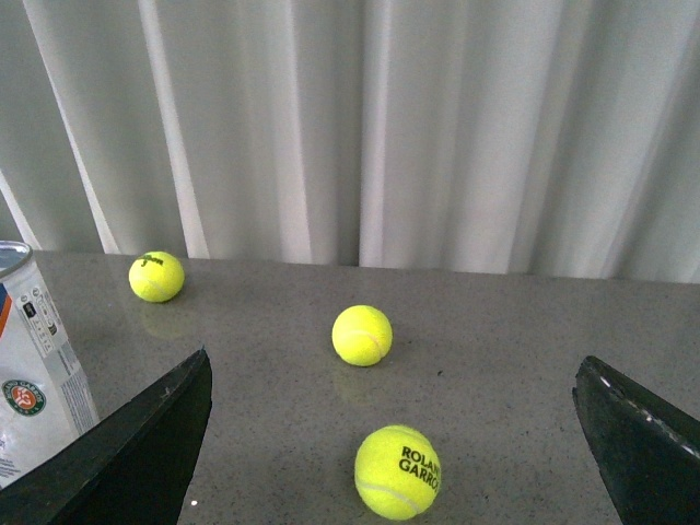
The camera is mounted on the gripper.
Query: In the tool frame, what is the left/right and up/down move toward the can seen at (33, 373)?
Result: Left: 21.0 centimetres and down: 12.6 centimetres.
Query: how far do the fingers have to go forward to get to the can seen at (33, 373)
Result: 12.7 centimetres.
